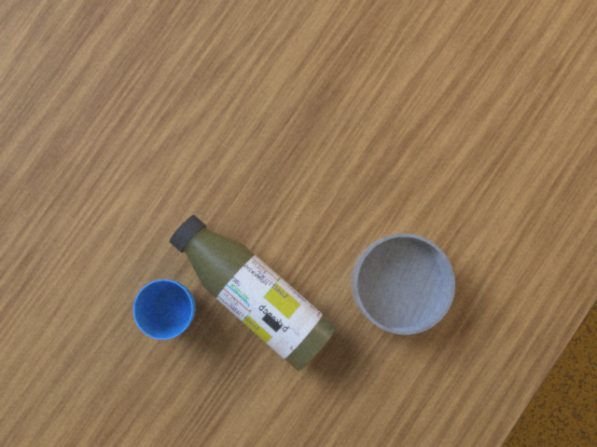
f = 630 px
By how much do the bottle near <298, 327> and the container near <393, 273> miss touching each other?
24 mm
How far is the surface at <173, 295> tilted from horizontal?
0 deg
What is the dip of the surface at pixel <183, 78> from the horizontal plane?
0 deg
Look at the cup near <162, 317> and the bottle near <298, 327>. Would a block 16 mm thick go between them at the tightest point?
no
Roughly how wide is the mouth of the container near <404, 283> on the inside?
74 mm
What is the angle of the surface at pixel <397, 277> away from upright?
90 deg
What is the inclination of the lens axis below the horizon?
86 deg
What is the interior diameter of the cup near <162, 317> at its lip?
44 mm
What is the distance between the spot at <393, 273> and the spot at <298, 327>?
96 mm
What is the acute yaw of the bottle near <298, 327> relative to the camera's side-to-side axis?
41 deg
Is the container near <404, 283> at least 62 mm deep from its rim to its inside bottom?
no
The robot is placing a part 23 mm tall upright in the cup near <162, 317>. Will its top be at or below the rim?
yes
